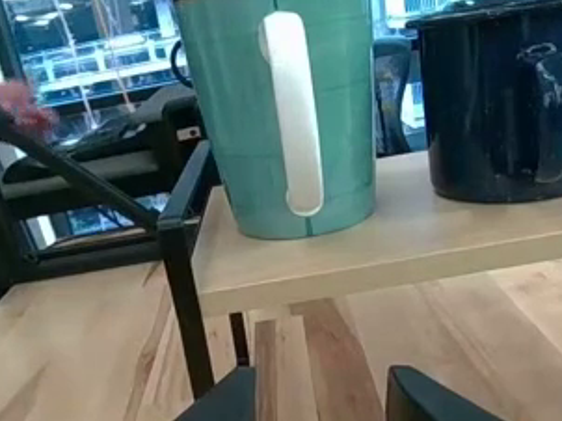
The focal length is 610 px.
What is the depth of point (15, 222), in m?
0.787
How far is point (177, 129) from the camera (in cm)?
104.9
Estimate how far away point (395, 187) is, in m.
0.356
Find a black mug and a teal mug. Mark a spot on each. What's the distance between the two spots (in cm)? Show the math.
Black mug: pixel (514, 53), depth ≈ 25.8 cm
Teal mug: pixel (274, 25), depth ≈ 23.9 cm
Offset across the image ≈ 10.3 cm
Depth offset = 25.8 − 23.9 = 1.9 cm
Distance = √(offset across the image² + depth offset²) = √(10.3² + 1.9²) = 10.5 cm
